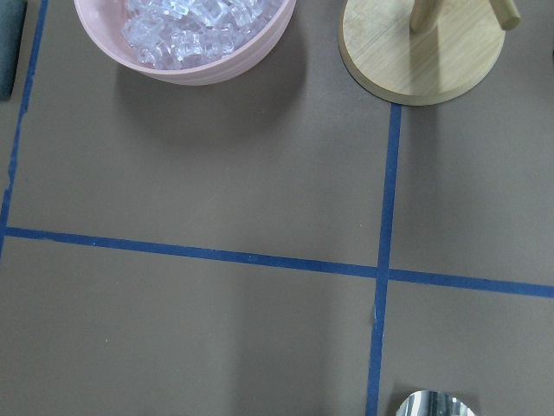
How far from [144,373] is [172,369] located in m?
0.029

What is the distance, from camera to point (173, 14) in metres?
0.368

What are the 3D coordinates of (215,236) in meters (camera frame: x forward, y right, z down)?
(0.393, -0.062, 0.029)

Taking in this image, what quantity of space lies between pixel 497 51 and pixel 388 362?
0.296m

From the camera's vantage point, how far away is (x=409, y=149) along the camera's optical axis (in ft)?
1.223

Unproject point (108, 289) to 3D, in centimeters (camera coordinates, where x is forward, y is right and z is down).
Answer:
(40.5, -17.1, 8.4)

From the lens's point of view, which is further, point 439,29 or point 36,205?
point 36,205

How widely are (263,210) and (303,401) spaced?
179mm

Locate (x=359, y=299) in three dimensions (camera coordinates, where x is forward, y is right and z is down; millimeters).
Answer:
(364, 74, 84)

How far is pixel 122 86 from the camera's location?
1.411ft

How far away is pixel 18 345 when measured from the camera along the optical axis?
0.414 metres

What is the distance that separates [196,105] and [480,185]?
0.284 metres

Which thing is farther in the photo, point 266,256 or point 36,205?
point 36,205

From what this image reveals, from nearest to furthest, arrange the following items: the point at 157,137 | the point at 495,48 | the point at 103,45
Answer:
1. the point at 103,45
2. the point at 495,48
3. the point at 157,137

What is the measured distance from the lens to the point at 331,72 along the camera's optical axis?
394mm

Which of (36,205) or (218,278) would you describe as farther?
(36,205)

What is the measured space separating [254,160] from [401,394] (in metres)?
0.251

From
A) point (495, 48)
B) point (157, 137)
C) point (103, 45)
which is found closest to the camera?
point (103, 45)

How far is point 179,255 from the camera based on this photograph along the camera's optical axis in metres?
0.397

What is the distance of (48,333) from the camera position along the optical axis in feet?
1.345

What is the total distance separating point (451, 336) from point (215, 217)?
241mm

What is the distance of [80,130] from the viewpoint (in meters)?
0.432

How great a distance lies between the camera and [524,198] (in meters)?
0.352
